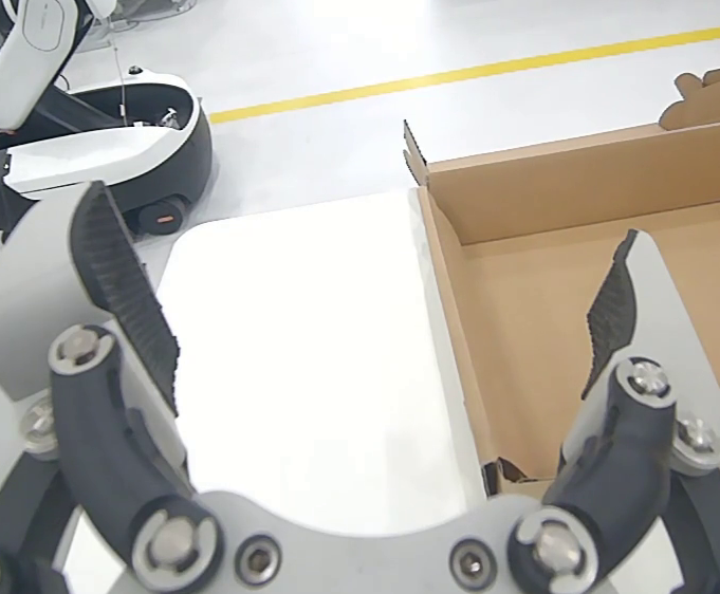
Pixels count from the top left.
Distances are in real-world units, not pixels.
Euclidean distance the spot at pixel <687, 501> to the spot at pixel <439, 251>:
25 cm.
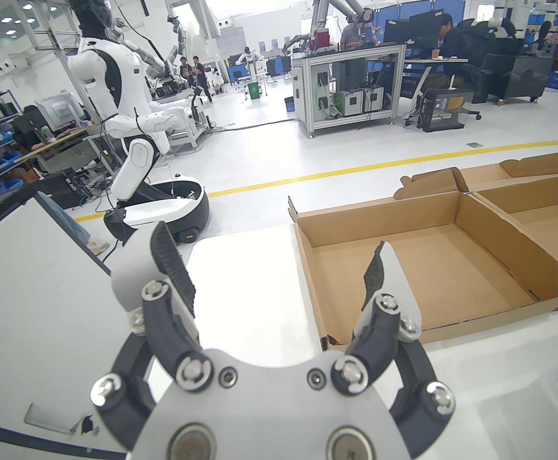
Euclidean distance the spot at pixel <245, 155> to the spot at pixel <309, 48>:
157 cm.
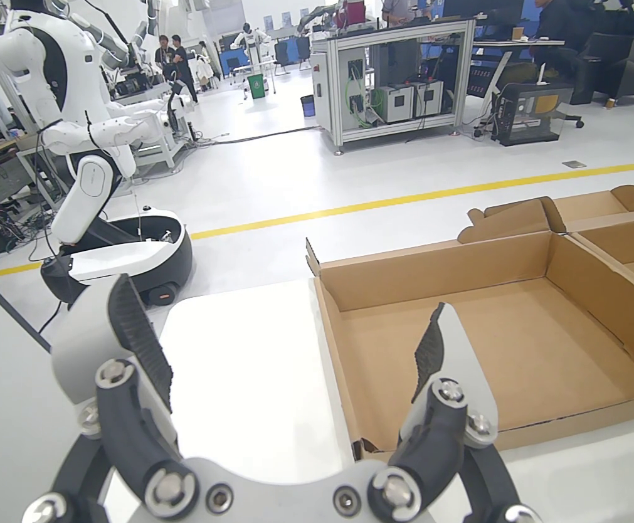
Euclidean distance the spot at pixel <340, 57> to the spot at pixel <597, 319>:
289 cm.
